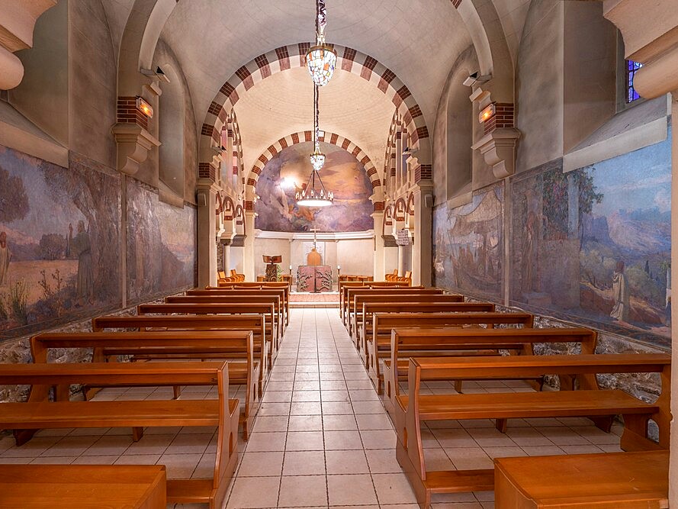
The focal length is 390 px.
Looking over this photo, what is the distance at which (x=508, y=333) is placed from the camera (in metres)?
3.75

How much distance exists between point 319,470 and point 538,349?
354 cm

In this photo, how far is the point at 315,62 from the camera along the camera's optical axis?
5.61m

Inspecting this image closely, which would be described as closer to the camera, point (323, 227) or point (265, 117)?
point (265, 117)

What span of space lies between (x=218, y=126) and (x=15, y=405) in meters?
8.26

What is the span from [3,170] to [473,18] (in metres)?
6.55

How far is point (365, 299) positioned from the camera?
274 inches

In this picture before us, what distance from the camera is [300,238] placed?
67.9 feet

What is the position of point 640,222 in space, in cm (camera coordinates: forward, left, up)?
(367, -273, 29)

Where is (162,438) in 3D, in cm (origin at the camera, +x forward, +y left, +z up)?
(339, 154, -160)

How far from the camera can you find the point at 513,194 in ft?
19.5

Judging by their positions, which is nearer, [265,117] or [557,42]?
[557,42]

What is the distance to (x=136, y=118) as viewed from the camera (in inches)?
229

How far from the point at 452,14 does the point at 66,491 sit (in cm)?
855

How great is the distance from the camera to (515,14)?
5932 millimetres

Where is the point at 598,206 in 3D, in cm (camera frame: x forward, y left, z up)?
(421, -270, 50)

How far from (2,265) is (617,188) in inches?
226

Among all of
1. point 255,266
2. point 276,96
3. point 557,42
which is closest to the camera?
point 557,42

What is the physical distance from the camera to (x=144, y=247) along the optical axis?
21.0 feet

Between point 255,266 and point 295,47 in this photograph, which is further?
point 255,266

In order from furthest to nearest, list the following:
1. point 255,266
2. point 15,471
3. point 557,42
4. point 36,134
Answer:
point 255,266 > point 557,42 > point 36,134 > point 15,471

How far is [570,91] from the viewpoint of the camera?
4.91 metres

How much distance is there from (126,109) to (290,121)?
34.0ft
